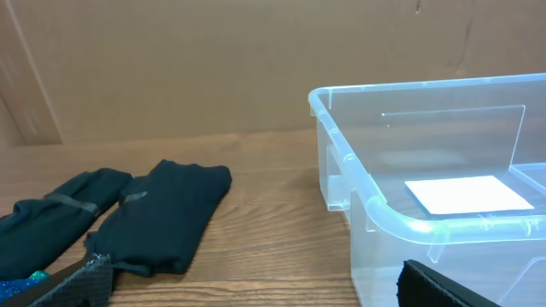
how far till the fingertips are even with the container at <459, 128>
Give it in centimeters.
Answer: 30.9 centimeters
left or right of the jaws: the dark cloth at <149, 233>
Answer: Left
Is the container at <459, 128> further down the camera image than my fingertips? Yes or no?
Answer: No
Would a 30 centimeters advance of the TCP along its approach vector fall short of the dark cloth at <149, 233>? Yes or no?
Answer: No
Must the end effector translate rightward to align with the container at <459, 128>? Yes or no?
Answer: Yes
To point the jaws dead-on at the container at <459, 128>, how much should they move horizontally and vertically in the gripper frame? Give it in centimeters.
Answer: Right: 27.5 centimeters, down: 5.6 centimeters
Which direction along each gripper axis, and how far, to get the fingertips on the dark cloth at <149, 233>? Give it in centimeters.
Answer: Left: 11.0 centimeters, down: 12.7 centimeters, forward: 17.7 centimeters
